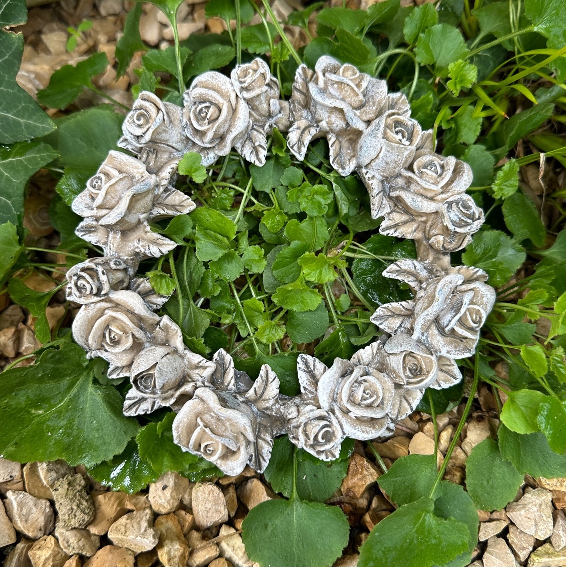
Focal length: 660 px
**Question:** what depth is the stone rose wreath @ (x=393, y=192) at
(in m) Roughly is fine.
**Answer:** About 0.38 metres.

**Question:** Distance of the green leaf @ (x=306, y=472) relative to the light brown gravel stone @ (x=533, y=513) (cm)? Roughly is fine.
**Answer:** About 14 centimetres.

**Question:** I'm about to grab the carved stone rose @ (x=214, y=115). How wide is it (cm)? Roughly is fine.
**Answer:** About 4 centimetres.

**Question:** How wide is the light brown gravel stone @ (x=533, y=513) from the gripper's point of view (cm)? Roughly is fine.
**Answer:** About 3 centimetres.

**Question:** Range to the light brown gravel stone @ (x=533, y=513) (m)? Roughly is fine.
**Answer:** About 0.39 metres.

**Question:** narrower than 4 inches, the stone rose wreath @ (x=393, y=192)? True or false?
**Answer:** False.

